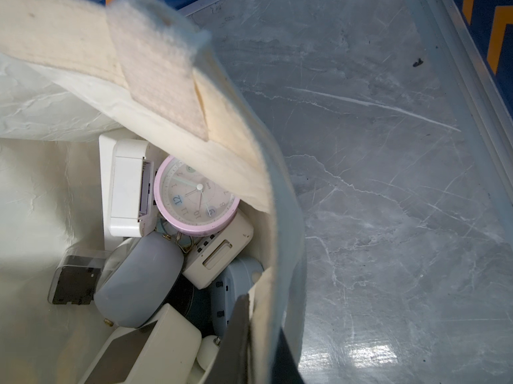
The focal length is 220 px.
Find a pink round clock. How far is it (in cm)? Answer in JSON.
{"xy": [197, 206], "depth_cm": 21.2}
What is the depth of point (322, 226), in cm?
30.6
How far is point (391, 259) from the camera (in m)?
0.279
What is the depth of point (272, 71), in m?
0.359
